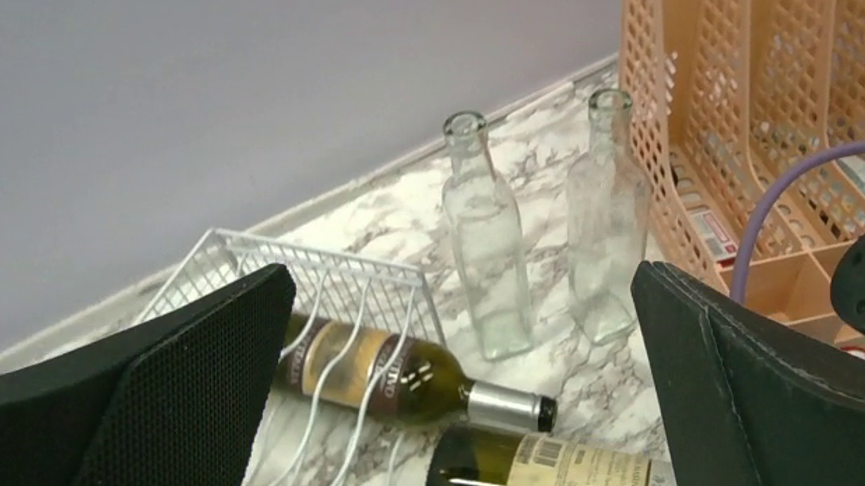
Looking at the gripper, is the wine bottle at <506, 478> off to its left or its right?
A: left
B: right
B

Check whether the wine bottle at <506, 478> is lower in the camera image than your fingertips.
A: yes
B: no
A

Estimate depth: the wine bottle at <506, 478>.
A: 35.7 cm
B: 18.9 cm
A

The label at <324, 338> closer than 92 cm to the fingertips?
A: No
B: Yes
B

